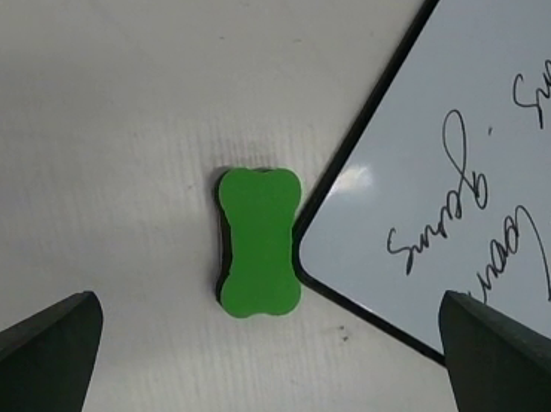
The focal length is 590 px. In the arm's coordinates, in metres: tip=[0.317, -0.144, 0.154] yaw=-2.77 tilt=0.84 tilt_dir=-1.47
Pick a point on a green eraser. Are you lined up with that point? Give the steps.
Green eraser: at (259, 200)
Going straight down, the gripper lands at: (190, 252)
Error right in the picture ~ 0.032 m
Error up in the picture ~ 0.024 m
Picture right, in the arm's axes = (cos(yaw), sin(yaw)) = (cos(-2.77), sin(-2.77)) = (-0.932, -0.363)
Picture up, in the arm's axes = (-sin(yaw), cos(yaw)) = (0.363, -0.932)
Move = error right * picture right + error up * picture up = 0.032 * (-0.932, -0.363) + 0.024 * (0.363, -0.932) = (-0.021, -0.034) m
Goal = tip + move = (0.317, -0.144) + (-0.021, -0.034) = (0.296, -0.178) m
Distance to move = sqrt((-0.021)**2 + (-0.034)**2) = 0.040 m
Lined up (within 0.02 m)? 0.040 >= 0.02, so no
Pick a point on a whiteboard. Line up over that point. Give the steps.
Whiteboard: at (507, 168)
Going straight down, the gripper lands at: (190, 252)
Error right in the picture ~ 0.179 m
Error up in the picture ~ 0.042 m
Picture right, in the arm's axes = (cos(yaw), sin(yaw)) = (cos(-2.77), sin(-2.77)) = (-0.932, -0.363)
Picture up, in the arm's axes = (-sin(yaw), cos(yaw)) = (0.363, -0.932)
Move = error right * picture right + error up * picture up = 0.179 * (-0.932, -0.363) + 0.042 * (0.363, -0.932) = (-0.152, -0.104) m
Goal = tip + move = (0.317, -0.144) + (-0.152, -0.104) = (0.165, -0.248) m
Distance to move = sqrt((-0.152)**2 + (-0.104)**2) = 0.184 m
Lined up already (within 0.02 m)? 0.184 >= 0.02, so no
